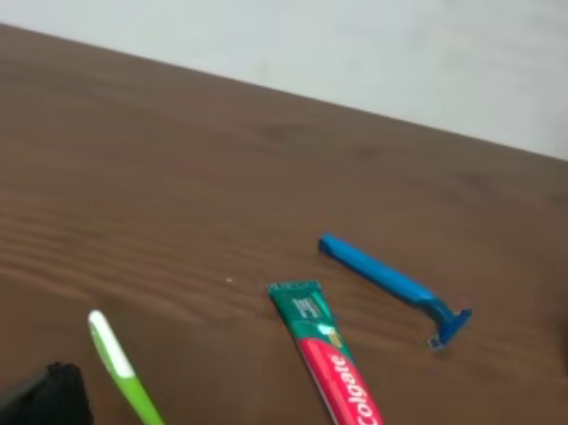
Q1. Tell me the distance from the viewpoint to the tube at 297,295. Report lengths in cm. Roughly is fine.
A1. around 33 centimeters

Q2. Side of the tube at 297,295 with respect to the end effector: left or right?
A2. left

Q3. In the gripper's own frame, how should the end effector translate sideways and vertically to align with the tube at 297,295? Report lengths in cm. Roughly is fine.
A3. left: 2 centimeters, down: 13 centimeters

